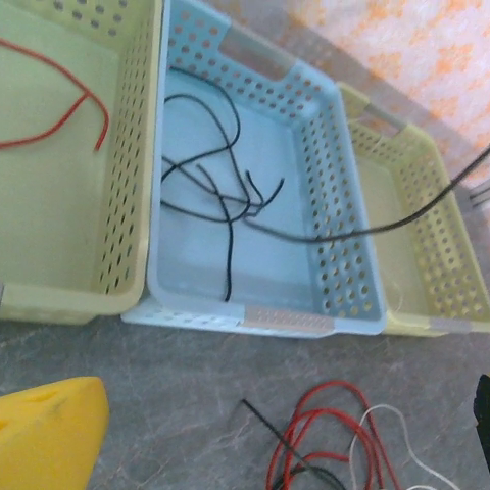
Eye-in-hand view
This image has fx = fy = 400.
compared to the blue basket at pixel column 294, row 290, the yellow basket at pixel column 56, row 213 is more to the left in this shot.
the on-screen vertical direction for getting the blue basket at pixel column 294, row 290 to the yellow basket at pixel column 56, row 213 is up
